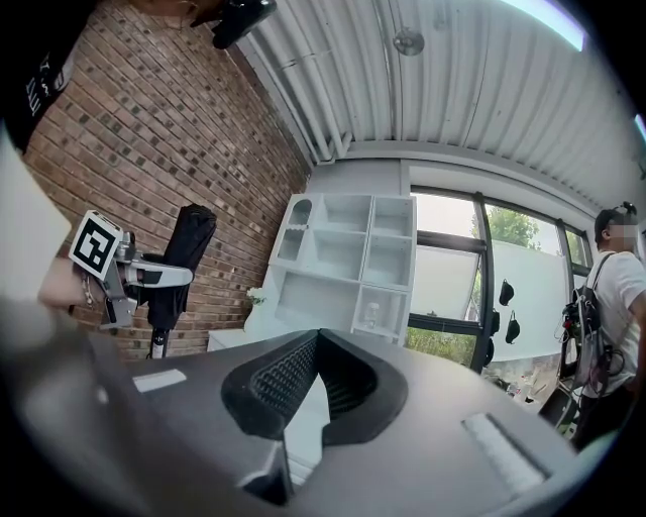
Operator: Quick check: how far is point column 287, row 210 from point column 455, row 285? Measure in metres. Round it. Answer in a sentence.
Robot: The segment joining point column 287, row 210 and point column 455, row 285 has a length of 1.8 metres.
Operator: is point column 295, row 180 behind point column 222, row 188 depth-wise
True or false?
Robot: True
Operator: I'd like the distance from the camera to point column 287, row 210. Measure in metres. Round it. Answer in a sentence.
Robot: Point column 287, row 210 appears at a camera distance of 1.2 metres.
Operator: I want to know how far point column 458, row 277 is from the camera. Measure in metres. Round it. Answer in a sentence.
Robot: Looking through the camera, point column 458, row 277 is about 1.2 metres away.
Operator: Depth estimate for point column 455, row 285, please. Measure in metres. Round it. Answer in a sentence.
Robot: In this image, the depth of point column 455, row 285 is roughly 1.2 metres.
